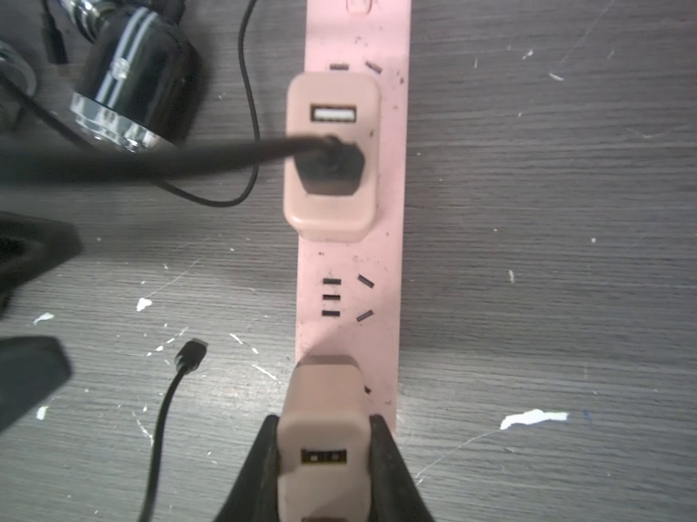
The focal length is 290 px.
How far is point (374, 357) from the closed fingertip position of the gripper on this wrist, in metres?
0.03

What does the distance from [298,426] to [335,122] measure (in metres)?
0.08

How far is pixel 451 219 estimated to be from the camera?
16.0cm

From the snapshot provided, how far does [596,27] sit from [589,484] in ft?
0.71

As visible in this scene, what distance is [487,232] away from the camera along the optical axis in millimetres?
159

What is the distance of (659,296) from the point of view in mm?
151

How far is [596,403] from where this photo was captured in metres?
0.15

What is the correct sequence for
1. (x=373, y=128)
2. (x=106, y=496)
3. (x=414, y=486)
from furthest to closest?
(x=106, y=496)
(x=373, y=128)
(x=414, y=486)

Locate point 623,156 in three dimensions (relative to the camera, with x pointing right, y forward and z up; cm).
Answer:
(13.6, 15.1, 4.8)

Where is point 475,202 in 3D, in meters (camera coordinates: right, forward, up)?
(0.067, 0.159, 0.029)

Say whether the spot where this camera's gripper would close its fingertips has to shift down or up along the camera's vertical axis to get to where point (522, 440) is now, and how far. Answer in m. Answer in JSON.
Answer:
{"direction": "down", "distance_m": 0.038}

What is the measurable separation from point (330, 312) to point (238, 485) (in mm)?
61

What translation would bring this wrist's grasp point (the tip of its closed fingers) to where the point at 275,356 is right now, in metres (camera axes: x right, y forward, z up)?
(-0.040, 0.078, -0.002)

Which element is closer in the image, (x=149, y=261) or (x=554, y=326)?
(x=554, y=326)

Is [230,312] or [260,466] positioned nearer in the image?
[260,466]

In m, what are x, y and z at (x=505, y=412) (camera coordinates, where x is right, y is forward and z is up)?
(0.084, 0.160, -0.076)

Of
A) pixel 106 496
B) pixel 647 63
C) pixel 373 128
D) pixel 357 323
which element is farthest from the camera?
pixel 106 496

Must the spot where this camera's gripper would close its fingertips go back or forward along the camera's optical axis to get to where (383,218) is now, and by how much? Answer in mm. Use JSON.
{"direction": "forward", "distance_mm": 19}

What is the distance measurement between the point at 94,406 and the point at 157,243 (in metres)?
0.11

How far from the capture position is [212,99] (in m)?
0.17

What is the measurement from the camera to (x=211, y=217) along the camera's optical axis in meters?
0.17

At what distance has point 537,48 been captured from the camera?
154 mm

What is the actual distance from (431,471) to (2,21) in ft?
1.25

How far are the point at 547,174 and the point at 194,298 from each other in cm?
20.9

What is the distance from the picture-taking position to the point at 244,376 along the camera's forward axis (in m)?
0.17

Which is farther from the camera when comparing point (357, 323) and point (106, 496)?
point (106, 496)

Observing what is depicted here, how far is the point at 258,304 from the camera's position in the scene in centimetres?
17.3
